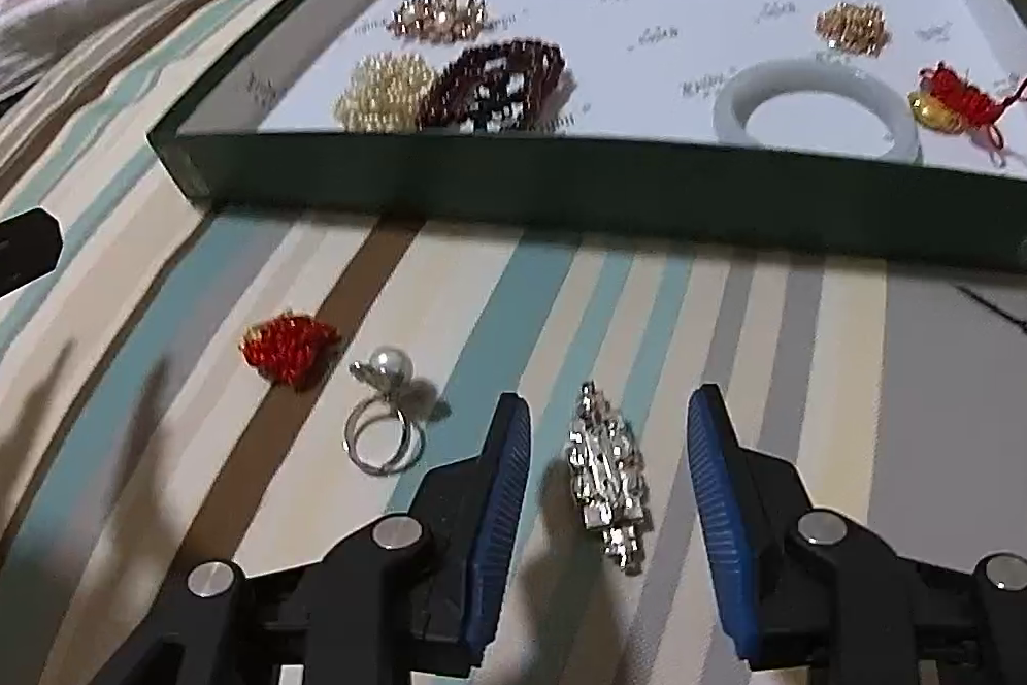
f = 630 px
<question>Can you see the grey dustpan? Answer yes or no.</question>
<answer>No</answer>
<question>Locate a shallow dark green tray with one point.</question>
<answer>[625, 183]</answer>
<question>Give a pixel on the silver brooch, and its distance along the optical axis in millimetres.</question>
<answer>[609, 494], 130 millimeters</answer>
<question>Camera-to-red knot charm located at [961, 95] range? Use millimetres.</question>
<answer>Around 195 millimeters</answer>
